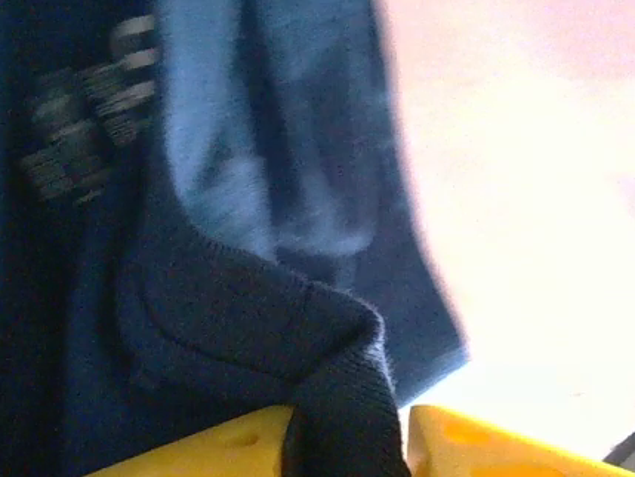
[request] Who's farther from the camera here, the spot at pixel (x=615, y=193) or the spot at pixel (x=515, y=64)?
1) the spot at pixel (x=515, y=64) 2) the spot at pixel (x=615, y=193)
[reply] 2
[request] Who's farther from the camera here, the spot at pixel (x=102, y=137) or the spot at pixel (x=342, y=110)?
1) the spot at pixel (x=102, y=137) 2) the spot at pixel (x=342, y=110)
[reply] 2
[request] Who's farther from the camera here, the spot at pixel (x=477, y=165) or the spot at pixel (x=24, y=39)?
1) the spot at pixel (x=24, y=39) 2) the spot at pixel (x=477, y=165)
[reply] 2
